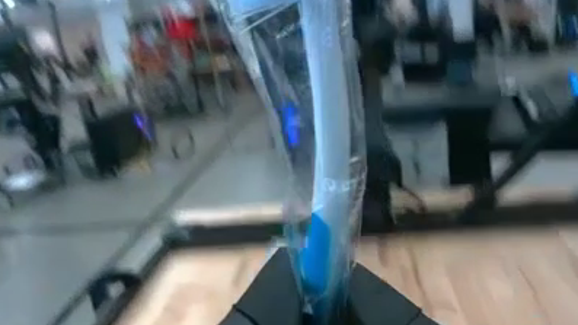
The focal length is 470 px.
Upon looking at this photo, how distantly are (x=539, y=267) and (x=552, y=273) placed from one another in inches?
0.75

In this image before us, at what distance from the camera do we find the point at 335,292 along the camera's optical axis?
85 mm

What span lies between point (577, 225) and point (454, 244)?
0.687 feet

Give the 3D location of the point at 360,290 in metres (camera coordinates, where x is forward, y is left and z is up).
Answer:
(0.083, -0.013, -0.023)

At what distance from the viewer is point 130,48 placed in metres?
4.668

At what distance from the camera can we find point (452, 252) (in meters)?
0.738

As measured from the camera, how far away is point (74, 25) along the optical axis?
4448mm

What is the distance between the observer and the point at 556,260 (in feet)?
2.268

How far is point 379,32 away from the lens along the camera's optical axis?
0.506 m

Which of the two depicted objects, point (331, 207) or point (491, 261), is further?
point (491, 261)

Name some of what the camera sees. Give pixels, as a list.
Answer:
- plastic-wrapped toothbrush (300,95)

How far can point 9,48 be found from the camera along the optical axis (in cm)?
413.1

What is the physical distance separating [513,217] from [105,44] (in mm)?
4512

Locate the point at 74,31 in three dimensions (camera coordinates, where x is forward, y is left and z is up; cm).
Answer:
(444.8, 204.0, 124.4)

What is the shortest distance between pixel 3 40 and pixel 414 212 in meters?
4.448

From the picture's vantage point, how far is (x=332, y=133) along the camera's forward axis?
0.087 m
